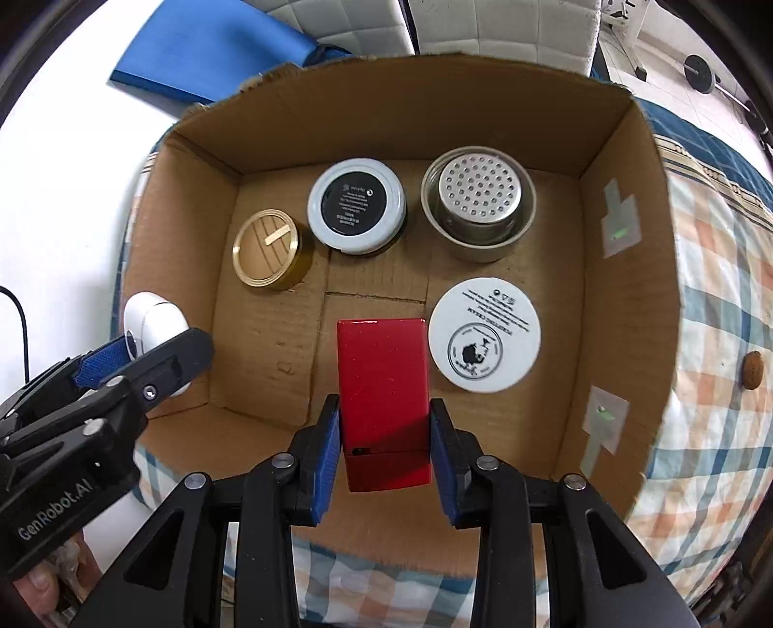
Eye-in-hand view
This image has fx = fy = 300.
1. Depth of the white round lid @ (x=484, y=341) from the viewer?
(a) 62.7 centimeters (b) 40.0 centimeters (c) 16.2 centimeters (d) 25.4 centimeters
c
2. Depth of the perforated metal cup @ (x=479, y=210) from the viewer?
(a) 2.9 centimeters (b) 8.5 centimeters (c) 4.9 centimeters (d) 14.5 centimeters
d
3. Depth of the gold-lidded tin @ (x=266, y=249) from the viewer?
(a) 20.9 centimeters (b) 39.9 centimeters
a
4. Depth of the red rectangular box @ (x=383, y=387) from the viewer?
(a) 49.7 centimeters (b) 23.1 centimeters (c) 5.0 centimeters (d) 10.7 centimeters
d
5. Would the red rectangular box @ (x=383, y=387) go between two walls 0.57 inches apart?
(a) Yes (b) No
b
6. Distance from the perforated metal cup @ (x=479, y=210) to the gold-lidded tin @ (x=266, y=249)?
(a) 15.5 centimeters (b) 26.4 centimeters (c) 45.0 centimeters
a
